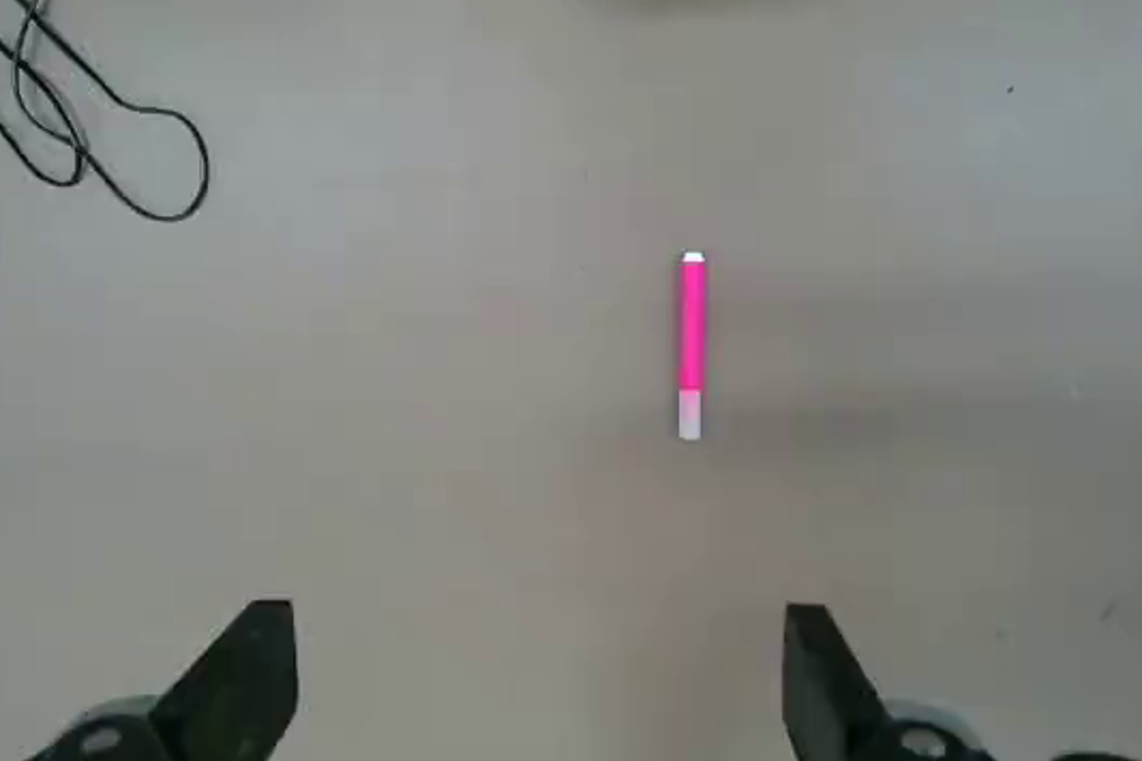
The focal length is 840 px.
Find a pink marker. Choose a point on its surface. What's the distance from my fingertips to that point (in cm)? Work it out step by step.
Where the fingertips would meet: pixel (544, 616), depth ≈ 15.6 cm
Pink marker: pixel (690, 348), depth ≈ 58.7 cm
Forward = object depth − fingertip depth = 58.7 − 15.6 = 43.1 cm
Right of the fingertips ≈ 8.0 cm
Down from the fingertips ≈ -4.9 cm
Distance = √(forward² + right² + down²) = √(43.1² + 8.0² + (-4.9)²) = 44.1 cm
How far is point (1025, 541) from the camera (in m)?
0.621
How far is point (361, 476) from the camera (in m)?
0.613
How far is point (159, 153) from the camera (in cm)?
57.8
